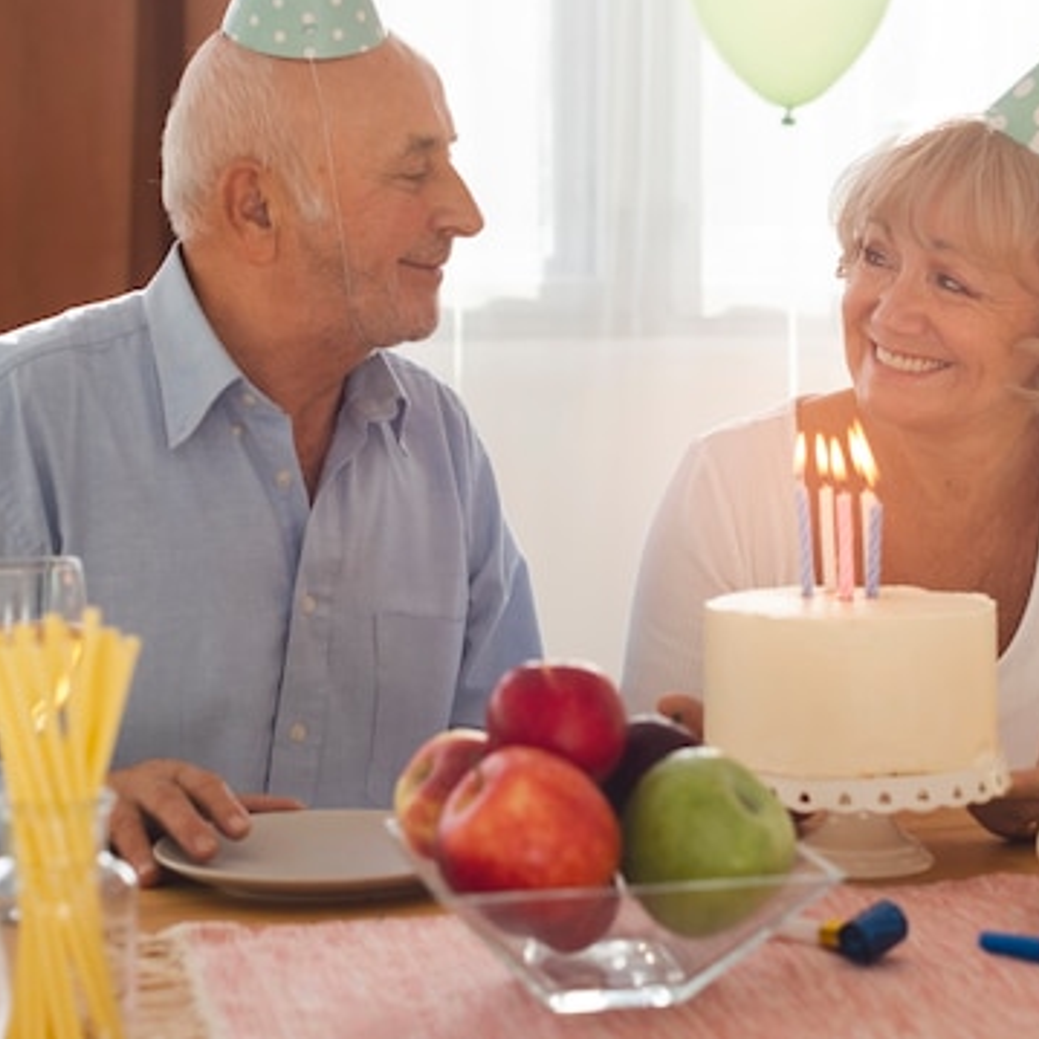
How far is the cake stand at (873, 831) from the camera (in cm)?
142.1
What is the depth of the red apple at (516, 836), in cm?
111.5
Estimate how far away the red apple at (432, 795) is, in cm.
118.8
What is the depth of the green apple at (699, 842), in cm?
115.1
